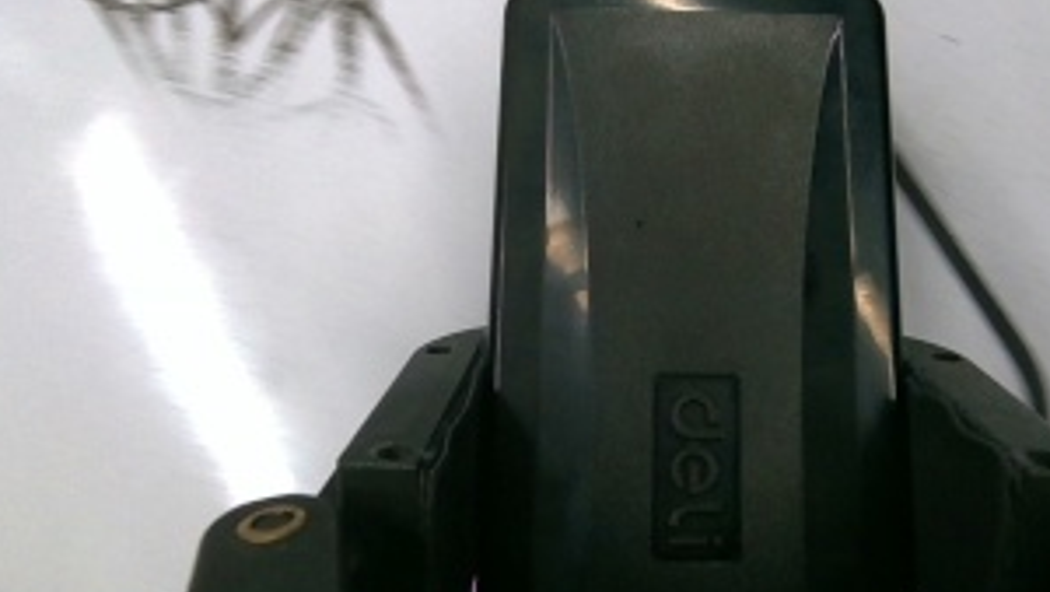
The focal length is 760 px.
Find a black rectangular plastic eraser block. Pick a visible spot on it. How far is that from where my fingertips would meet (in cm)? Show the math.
Where the fingertips would meet: at (664, 373), depth: about 11.2 cm
Black rectangular plastic eraser block: at (694, 579), depth: about 7.4 cm
Ahead = object depth - fingertip depth = 7.4 - 11.2 = -3.8 cm
Right of the fingertips: about 0.0 cm
Down from the fingertips: about 1.8 cm
Total distance = sqrt(ahead^2 + right^2 + down^2) = sqrt((-3.8)^2 + 0.0^2 + 1.8^2) = 4.2 cm
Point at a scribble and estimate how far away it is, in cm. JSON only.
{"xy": [215, 40], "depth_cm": 12.5}
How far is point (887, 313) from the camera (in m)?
0.080
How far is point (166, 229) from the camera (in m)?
0.120
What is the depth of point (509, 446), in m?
0.078
